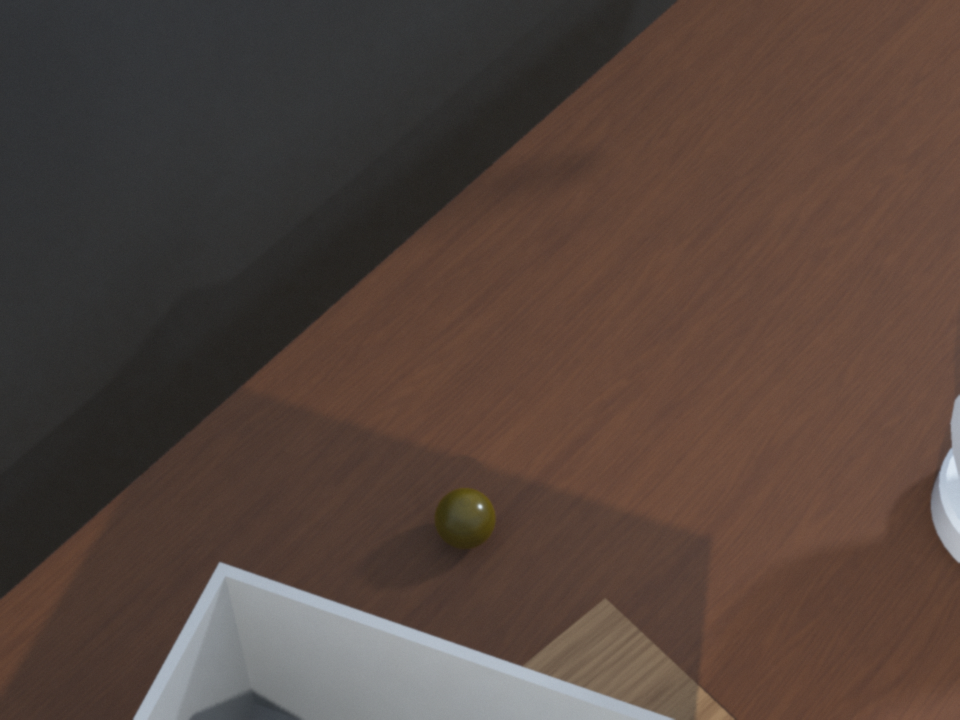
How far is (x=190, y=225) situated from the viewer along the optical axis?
1.437m

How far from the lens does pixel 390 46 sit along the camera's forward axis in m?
1.542

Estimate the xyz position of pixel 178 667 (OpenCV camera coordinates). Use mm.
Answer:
(-170, 173, 946)

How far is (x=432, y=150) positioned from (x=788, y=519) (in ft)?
2.161

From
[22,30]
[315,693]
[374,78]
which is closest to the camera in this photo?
[315,693]

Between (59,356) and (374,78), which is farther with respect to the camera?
(374,78)

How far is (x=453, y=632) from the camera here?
3.769 ft

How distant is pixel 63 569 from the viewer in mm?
1178

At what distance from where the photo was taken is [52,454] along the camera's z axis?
1.451 meters

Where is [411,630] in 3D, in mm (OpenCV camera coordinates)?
(-39, 154, 956)

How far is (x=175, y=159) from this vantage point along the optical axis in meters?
1.371

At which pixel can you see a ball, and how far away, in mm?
(465, 518), 1158 mm

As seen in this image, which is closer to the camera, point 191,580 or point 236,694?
point 236,694

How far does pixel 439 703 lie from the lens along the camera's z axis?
1003 mm

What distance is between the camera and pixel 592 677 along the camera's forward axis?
1126 mm

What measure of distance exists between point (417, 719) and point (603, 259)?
46.1 centimetres

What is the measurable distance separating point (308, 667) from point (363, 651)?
2.45 inches

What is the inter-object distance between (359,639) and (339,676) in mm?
61
